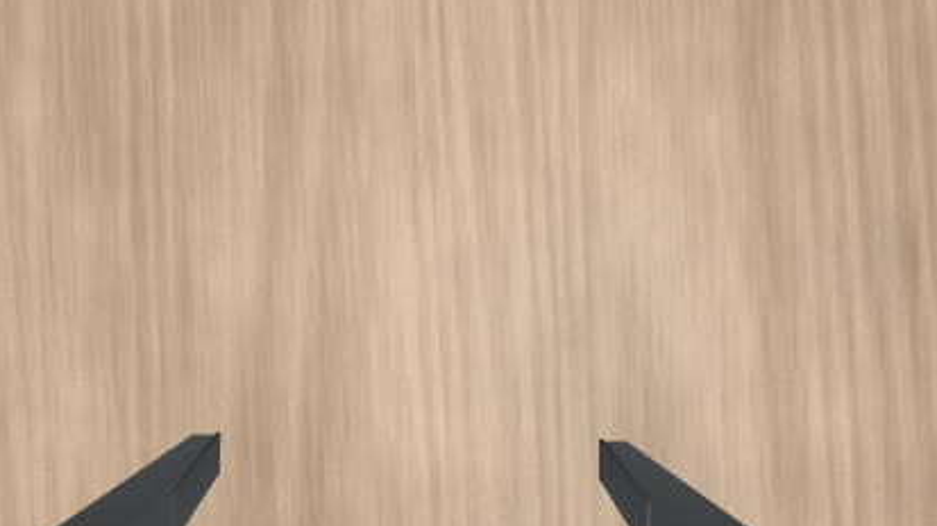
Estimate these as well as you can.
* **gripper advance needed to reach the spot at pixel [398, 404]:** 0.6 centimeters
